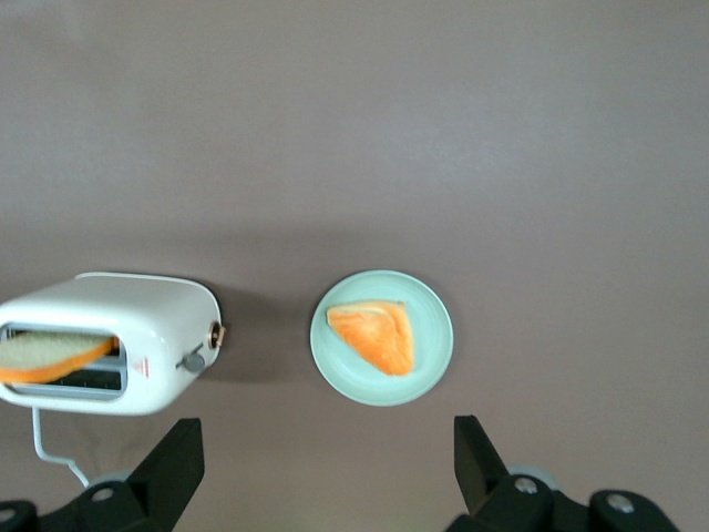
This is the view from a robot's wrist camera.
Operator: Am I, at my fingertips, closer than 70 cm to the toaster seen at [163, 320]? Reply YES or NO.
Robot: YES
